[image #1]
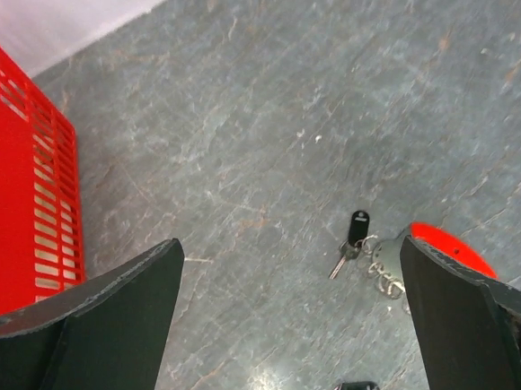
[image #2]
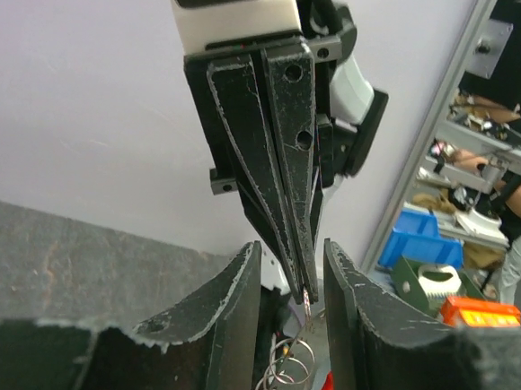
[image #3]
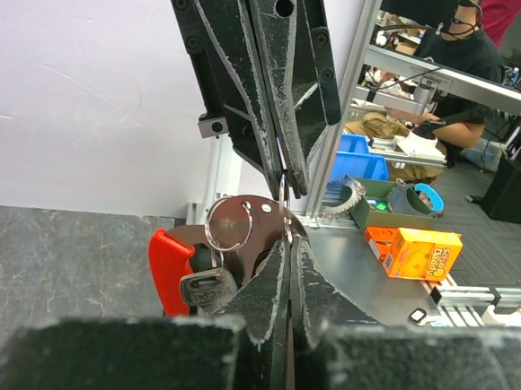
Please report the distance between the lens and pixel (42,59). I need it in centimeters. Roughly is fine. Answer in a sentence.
It's about 73 cm away.
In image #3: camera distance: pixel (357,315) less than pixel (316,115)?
Yes.
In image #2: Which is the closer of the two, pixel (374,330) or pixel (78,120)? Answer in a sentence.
Pretty sure it's pixel (374,330).
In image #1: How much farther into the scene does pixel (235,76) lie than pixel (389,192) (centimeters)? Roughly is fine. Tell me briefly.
10 cm more distance.
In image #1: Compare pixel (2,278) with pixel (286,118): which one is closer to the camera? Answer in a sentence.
Pixel (2,278) is nearer the lens.
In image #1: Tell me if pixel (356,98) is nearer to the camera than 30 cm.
No.
